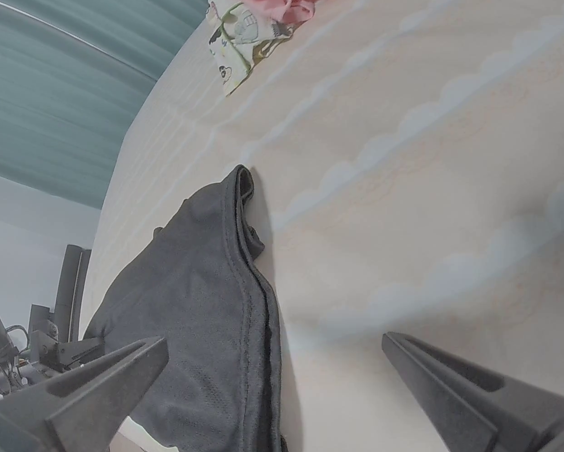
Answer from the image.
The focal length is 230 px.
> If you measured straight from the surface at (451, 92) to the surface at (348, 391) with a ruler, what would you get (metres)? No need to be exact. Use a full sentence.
As the crow flies, the surface at (451, 92) to the surface at (348, 391) is 0.15 metres.
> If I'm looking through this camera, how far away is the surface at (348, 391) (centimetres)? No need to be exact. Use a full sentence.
The surface at (348, 391) lies at roughly 9 centimetres from the camera.
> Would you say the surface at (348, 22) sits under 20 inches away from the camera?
yes
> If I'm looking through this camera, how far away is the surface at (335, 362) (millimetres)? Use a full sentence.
In camera coordinates, the surface at (335, 362) has a depth of 102 millimetres.
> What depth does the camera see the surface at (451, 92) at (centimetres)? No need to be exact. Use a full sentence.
From where the picture was taken, the surface at (451, 92) is about 10 centimetres away.
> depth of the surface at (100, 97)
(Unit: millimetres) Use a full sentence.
The camera is separated from the surface at (100, 97) by 1277 millimetres.
